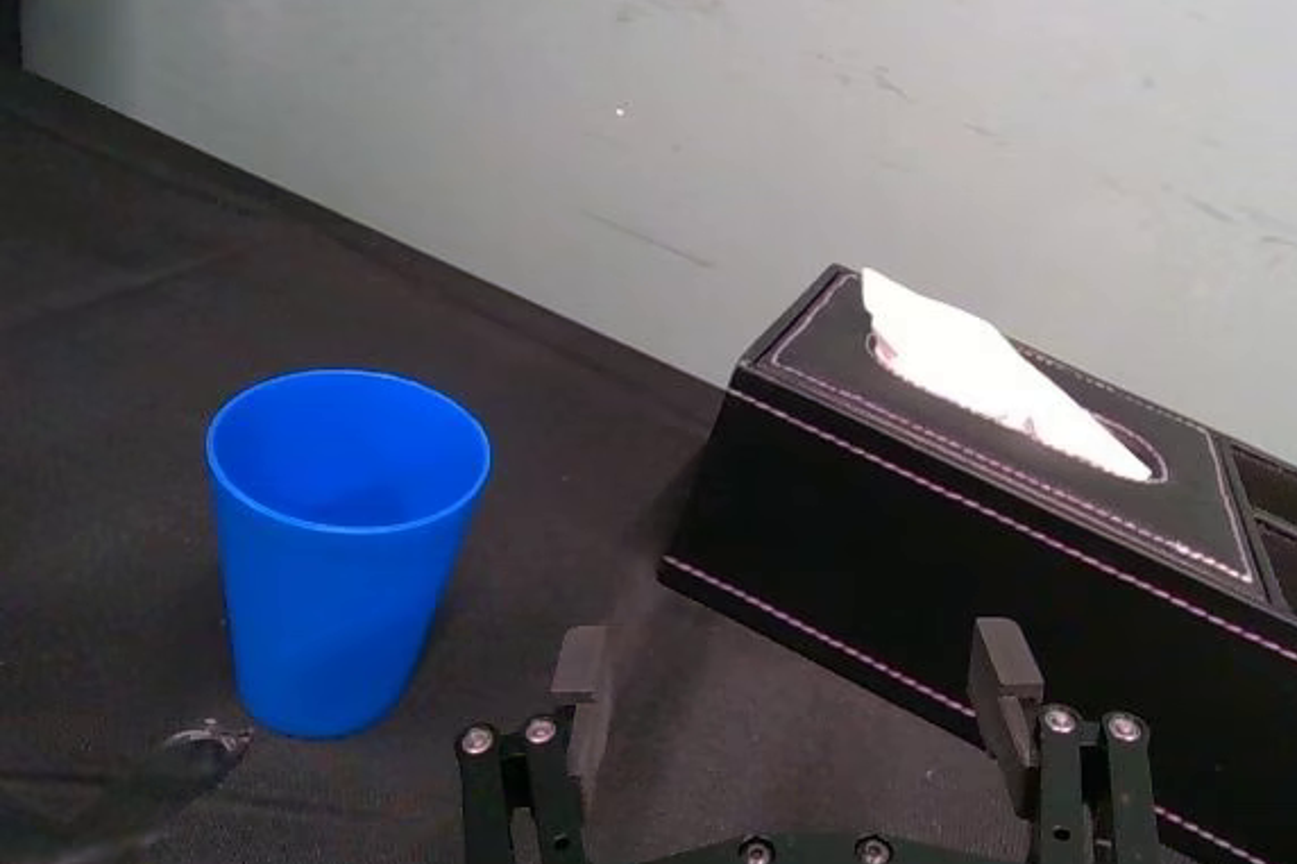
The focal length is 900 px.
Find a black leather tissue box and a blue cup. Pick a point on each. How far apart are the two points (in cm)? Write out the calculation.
Black leather tissue box: pixel (1236, 602), depth ~ 25.4 cm
Blue cup: pixel (350, 472), depth ~ 24.8 cm
Offset across the image ~ 25.4 cm
Depth offset = 25.4 - 24.8 = 0.6 cm
Total distance = sqrt(offset across the image**2 + depth offset**2) = sqrt(25.4**2 + 0.6**2) = 25.4 cm
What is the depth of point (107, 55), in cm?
84.9
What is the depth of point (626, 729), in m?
0.266
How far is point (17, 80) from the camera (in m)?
0.508
